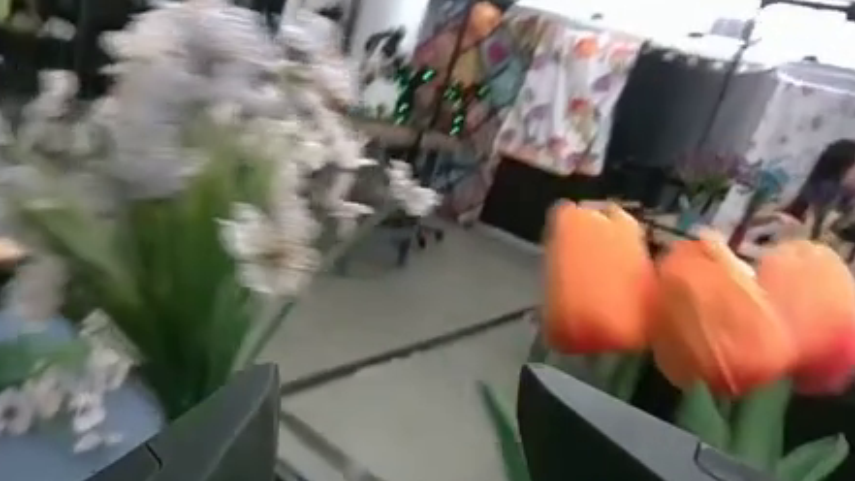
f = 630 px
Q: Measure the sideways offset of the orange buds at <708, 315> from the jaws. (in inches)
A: Seen from the wrist camera, the orange buds at <708, 315> is offset from the fingertips by 3.2 in right.
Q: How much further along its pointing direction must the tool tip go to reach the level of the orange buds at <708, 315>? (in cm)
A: The axial distance from the jaws to the orange buds at <708, 315> is 5.5 cm.
